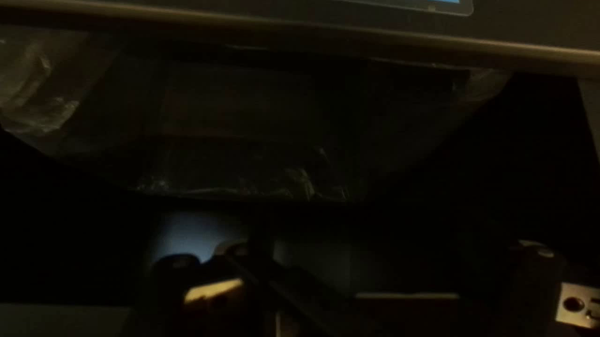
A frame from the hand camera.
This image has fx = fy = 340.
Using depth, how far is the point at (21, 76) from the point at (132, 137)? Tell me briefly.
Roughly 197 millimeters.

How far does the camera sit from the lined rubbish bin at (234, 169)? Tell me briefly.
Approximately 550 millimeters.

How far does the camera sit from the point at (283, 319)? Tell me briefly.
95 millimeters or so.

How far from the lined rubbish bin at (234, 169) is the point at (569, 30)? Answer in a sentence.
That's roughly 452 millimeters.

So how far is the point at (283, 319) from the point at (212, 223)? Answer in a sentence.
It comes to 482 millimeters.

Going by depth from the camera, is the point at (48, 61) the nearer one relative to the point at (132, 137)? True or false?
true

